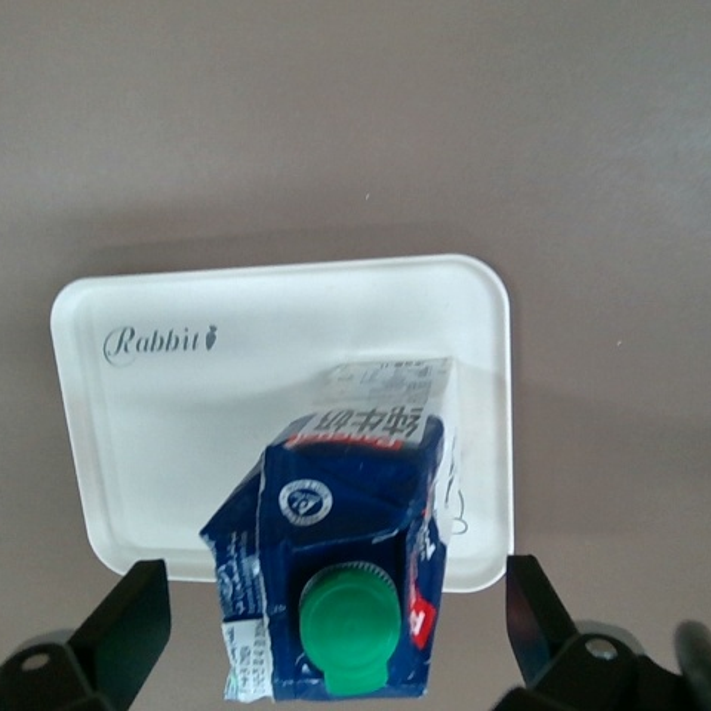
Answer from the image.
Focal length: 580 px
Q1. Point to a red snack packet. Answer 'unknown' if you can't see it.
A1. unknown

